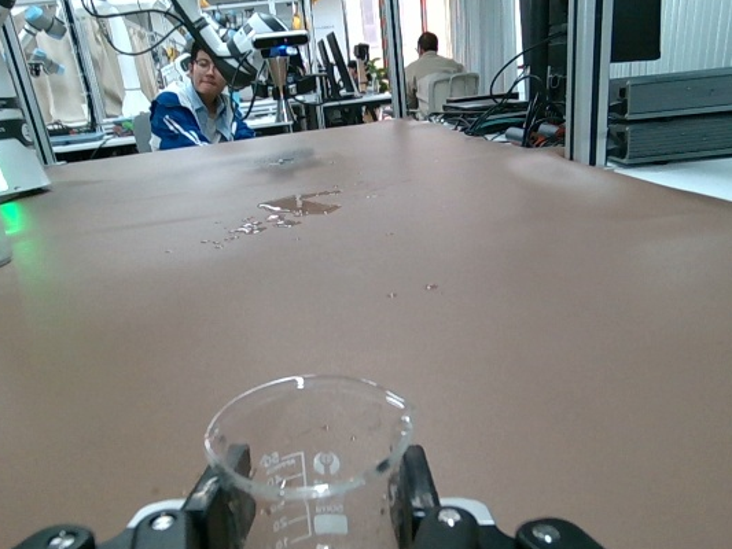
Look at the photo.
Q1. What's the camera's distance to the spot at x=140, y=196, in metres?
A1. 0.93 metres

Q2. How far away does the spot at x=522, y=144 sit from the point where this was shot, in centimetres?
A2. 100 centimetres

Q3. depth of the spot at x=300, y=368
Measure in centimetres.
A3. 31 centimetres

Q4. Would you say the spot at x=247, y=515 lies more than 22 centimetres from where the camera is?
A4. no

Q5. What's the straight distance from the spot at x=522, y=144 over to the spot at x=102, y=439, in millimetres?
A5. 914 millimetres

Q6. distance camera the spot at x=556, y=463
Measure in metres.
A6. 0.22 metres

